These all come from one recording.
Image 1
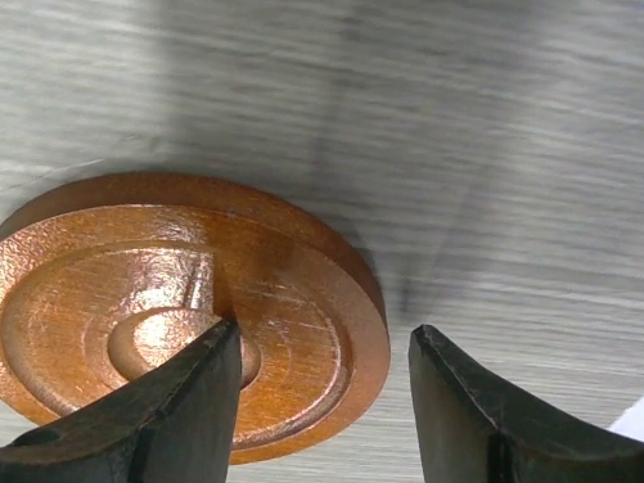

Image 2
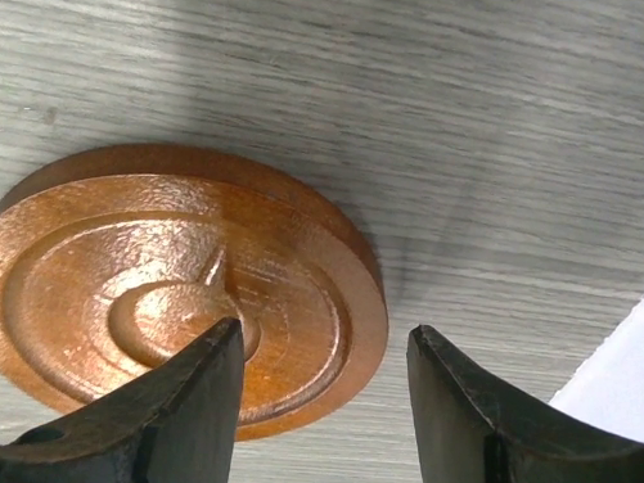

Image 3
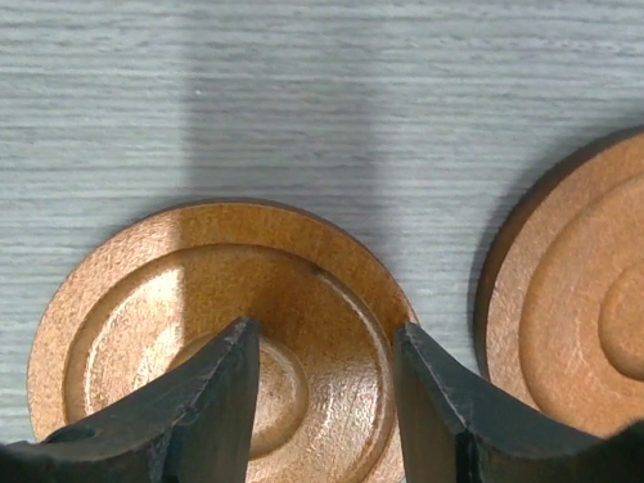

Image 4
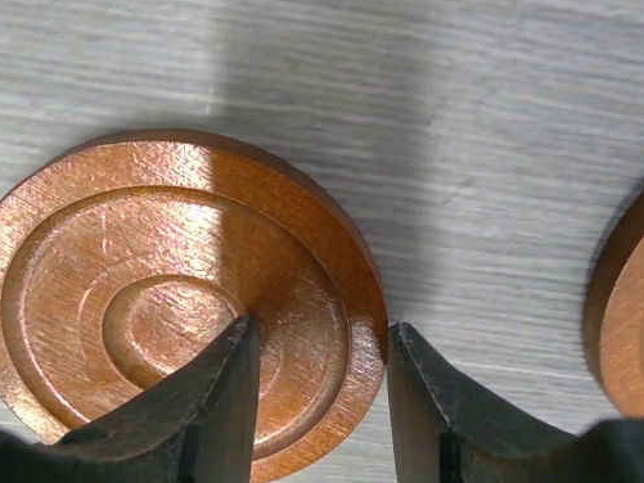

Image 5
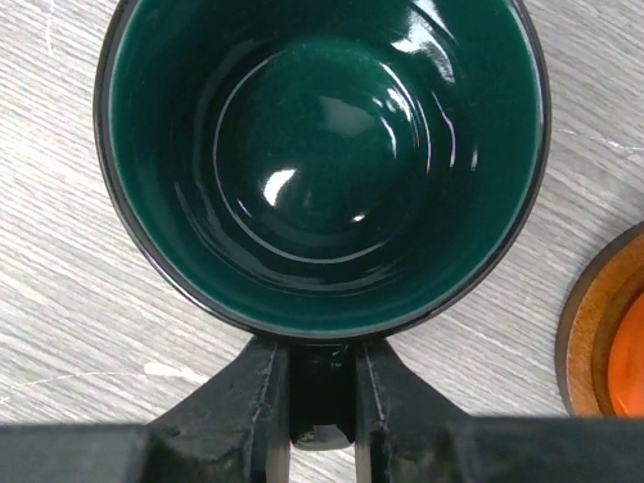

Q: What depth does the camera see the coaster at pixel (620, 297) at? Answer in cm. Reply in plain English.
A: The camera's distance to the coaster at pixel (620, 297) comes out to 19.1 cm.
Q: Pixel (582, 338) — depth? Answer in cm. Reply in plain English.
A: The distance between the lens and pixel (582, 338) is 19.5 cm.
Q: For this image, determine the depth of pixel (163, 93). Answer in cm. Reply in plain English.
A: The estimated depth of pixel (163, 93) from the camera is 12.3 cm.
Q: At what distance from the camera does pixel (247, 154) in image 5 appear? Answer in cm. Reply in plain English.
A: The camera's distance to pixel (247, 154) in image 5 comes out to 15.4 cm.
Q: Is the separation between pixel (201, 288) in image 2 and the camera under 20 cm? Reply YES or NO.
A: YES
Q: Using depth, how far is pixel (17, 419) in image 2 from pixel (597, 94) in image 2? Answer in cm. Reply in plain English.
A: The straight-line distance between pixel (17, 419) in image 2 and pixel (597, 94) in image 2 is 20.5 cm.
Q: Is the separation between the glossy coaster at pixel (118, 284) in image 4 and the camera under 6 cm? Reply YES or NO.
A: NO
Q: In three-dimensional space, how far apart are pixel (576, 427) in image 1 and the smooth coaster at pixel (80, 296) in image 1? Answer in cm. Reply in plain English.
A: The distance from pixel (576, 427) in image 1 to the smooth coaster at pixel (80, 296) in image 1 is 11.0 cm.
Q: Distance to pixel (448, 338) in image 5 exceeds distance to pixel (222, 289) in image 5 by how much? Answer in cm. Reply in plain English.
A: The depth gap between pixel (222, 289) in image 5 and the farther pixel (448, 338) in image 5 is 9.9 cm.
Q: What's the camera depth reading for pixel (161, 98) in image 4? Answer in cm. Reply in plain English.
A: The picture puts pixel (161, 98) in image 4 at a depth of 12.9 cm.
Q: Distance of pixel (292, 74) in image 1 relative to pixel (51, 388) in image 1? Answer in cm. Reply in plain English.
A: distance from pixel (51, 388) in image 1 to pixel (292, 74) in image 1 is roughly 11.0 cm
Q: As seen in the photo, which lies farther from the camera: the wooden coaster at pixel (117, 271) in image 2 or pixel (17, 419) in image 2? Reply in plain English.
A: Out of the wooden coaster at pixel (117, 271) in image 2 and pixel (17, 419) in image 2, the one further from the camera is pixel (17, 419) in image 2.
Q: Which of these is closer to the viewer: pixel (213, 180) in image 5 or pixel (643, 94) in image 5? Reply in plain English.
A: Of pixel (213, 180) in image 5 and pixel (643, 94) in image 5, the camera is closer to pixel (213, 180) in image 5.
